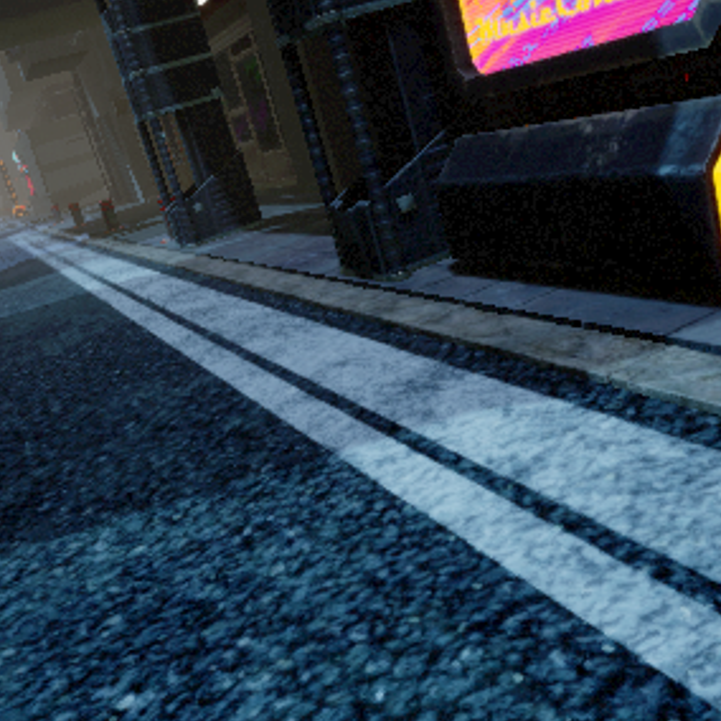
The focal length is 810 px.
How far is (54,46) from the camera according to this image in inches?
761

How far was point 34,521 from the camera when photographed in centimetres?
283

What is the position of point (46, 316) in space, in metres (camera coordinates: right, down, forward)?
(-2.91, -0.41, 7.28)

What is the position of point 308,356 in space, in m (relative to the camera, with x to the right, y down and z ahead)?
(-0.26, -0.02, 3.84)

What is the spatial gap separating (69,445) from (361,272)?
6.78ft

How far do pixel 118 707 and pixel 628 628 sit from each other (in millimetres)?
1068

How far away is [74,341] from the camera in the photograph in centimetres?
576

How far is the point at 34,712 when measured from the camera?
180cm

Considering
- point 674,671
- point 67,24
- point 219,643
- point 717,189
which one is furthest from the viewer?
point 67,24

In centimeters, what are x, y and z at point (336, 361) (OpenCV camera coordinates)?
(-12, 0, 365)

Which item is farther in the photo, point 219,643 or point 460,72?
point 460,72

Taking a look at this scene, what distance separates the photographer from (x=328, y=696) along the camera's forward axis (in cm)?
162

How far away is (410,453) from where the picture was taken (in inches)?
101

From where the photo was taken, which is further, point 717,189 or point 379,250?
point 379,250

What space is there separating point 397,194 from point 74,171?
31.2m

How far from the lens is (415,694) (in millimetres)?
1572

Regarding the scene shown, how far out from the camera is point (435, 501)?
2.24m

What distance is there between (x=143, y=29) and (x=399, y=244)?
5002mm

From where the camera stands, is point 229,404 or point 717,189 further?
point 229,404

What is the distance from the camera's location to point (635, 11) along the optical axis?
5259mm

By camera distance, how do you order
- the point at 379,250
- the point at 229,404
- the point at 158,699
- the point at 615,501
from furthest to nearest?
the point at 379,250, the point at 229,404, the point at 615,501, the point at 158,699

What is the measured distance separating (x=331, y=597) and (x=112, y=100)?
66.6ft

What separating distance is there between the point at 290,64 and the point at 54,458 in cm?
269
